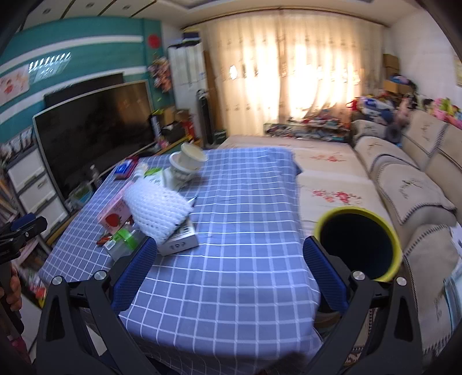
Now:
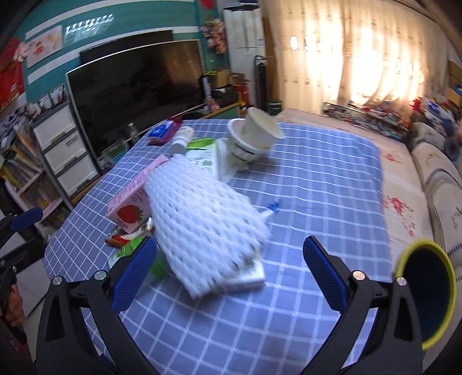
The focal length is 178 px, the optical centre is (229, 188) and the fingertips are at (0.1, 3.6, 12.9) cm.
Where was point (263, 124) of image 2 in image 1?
[192, 153]
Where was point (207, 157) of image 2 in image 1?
[157, 178]
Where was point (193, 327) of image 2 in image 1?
[160, 277]
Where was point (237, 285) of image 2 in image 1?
[181, 243]
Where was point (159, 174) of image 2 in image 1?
[131, 188]
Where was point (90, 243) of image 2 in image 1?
[84, 250]
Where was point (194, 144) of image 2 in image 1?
[149, 172]
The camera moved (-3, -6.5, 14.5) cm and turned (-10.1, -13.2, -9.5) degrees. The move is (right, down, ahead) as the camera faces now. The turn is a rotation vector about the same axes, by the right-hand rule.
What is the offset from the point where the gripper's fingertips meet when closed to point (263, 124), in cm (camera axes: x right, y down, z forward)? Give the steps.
Same point in image 1: (192, 153)
Lens distortion: too large to triangulate
Depth ≈ 29.2 cm
Right of the camera ≈ 5.9 cm
Down from the camera ≈ -11.3 cm
Offset = (right, down, depth) - fingertips = (5.9, -11.3, 29.2) - (0.1, 3.6, 12.9) = (5.8, -14.9, 16.3) cm
Between the fingers? no
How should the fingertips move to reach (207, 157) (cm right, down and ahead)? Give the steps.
Same point in image 1: (157, 178)
Lens distortion: too large to triangulate
Depth ≈ 22.7 cm
Right of the camera = (x - centre x) · depth / focal length = (207 - 229) · 22.7 / 178 = -2.8 cm
Down from the camera = (y - centre y) · depth / focal length = (157 - 188) · 22.7 / 178 = -4.0 cm
Offset = (right, down, depth) - fingertips = (-2.8, -4.0, 22.7) - (0.1, 3.6, 12.9) = (-2.9, -7.6, 9.8) cm
Between the fingers? no
